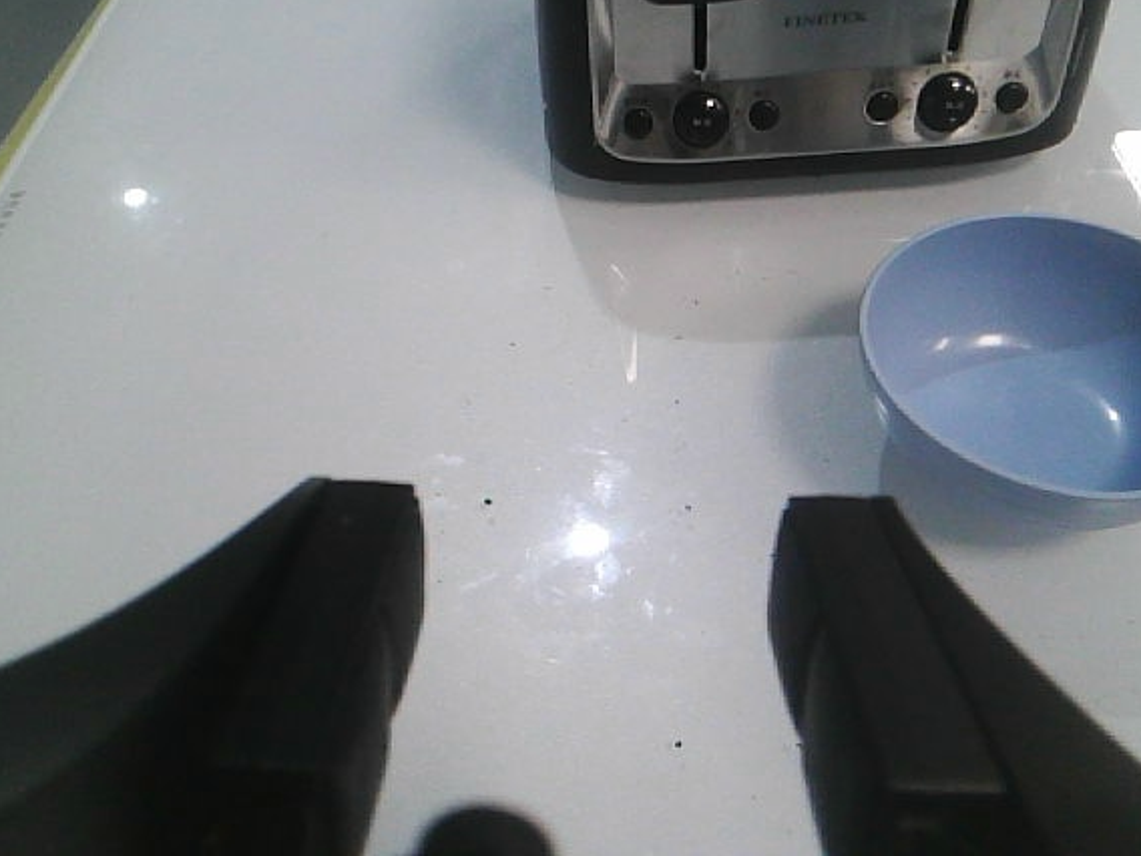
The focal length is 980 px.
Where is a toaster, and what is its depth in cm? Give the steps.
Location: (732, 33)
Opposite edges: (539, 36), (1097, 36)
Span in the image = 1097 - 539 = 558 px
Physical span ≈ 25.1 cm
Distance = focal length · physical span / span in the image = 980 · 25.1 / 558 = 44.1 cm
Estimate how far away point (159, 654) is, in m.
0.08
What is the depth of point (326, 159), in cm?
55.3
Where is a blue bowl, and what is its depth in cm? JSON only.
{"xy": [1053, 362], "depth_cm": 40.5}
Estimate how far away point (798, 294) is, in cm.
45.3
